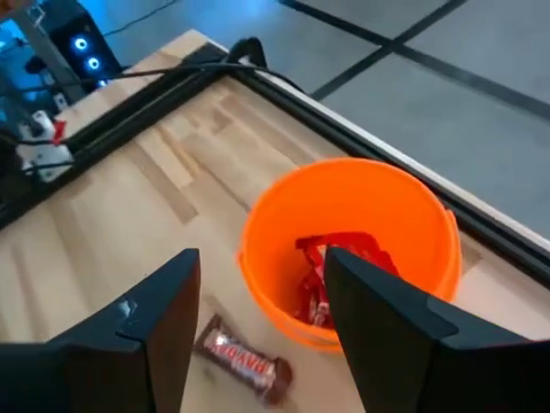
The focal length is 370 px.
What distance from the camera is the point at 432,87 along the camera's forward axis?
1.702 metres

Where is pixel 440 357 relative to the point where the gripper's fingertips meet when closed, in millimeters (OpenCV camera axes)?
(27, 6, -48)

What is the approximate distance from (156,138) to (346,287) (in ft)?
1.697

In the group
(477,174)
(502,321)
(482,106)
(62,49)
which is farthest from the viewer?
(62,49)

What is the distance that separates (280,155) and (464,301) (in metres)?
0.260

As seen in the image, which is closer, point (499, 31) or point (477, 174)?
point (477, 174)

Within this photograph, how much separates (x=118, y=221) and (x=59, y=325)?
142 millimetres

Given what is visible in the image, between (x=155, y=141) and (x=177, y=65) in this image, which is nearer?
(x=155, y=141)

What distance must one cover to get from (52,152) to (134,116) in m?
0.137

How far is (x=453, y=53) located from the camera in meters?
1.802

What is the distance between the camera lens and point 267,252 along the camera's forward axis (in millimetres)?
311

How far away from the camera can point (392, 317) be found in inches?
2.94

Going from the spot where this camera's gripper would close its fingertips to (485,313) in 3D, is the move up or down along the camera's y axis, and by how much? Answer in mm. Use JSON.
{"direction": "down", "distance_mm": 73}

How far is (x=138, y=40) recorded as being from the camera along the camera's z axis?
2.539 meters

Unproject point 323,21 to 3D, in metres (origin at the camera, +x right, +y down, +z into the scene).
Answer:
(0.276, -1.069, 2.182)

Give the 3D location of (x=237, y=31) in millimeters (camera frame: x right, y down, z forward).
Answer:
(-238, -1097, 2321)

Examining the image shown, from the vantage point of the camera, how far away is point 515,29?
181.5cm

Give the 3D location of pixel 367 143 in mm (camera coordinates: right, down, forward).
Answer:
(106, -73, 448)

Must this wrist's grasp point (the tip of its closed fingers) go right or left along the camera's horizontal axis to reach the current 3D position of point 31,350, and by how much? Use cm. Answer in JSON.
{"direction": "left", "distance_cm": 2.2}

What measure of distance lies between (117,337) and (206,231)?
0.387m

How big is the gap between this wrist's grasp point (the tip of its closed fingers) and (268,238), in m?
0.204

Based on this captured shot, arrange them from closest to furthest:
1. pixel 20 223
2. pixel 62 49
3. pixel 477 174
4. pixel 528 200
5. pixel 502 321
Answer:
pixel 502 321, pixel 20 223, pixel 528 200, pixel 477 174, pixel 62 49

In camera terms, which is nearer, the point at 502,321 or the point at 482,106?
the point at 502,321

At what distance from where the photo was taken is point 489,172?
4.613 feet

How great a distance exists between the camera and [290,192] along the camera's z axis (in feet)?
1.045

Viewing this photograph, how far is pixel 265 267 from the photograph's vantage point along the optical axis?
30.6cm

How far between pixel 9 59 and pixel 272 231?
2.826 meters
